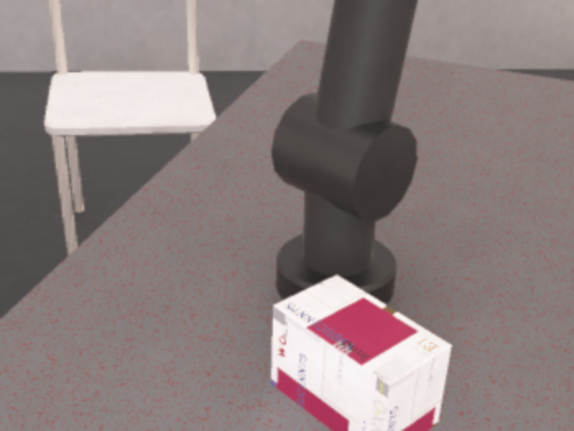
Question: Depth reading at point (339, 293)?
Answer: That's 0.620 m.

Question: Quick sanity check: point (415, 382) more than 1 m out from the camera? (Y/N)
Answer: N

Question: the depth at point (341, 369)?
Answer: Depth: 0.563 m.

